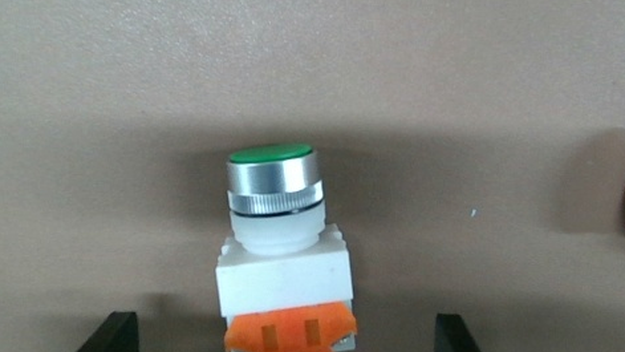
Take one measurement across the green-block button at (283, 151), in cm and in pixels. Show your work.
Actual size ≈ 2.5 cm
Endpoints: (230, 158), (313, 148)
Size in the image = √((313 - 230)² + (158 - 148)²) = 84 px
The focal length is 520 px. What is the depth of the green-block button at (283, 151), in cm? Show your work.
Distance = focal length · actual size / size in the image = 520 · 2.5 / 84 = 15.5 cm
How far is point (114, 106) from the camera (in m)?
0.159
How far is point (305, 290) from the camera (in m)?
0.144
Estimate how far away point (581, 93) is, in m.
0.174
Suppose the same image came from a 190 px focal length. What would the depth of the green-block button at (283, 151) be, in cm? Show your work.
Distance = focal length · actual size / size in the image = 190 · 2.5 / 84 = 5.7 cm
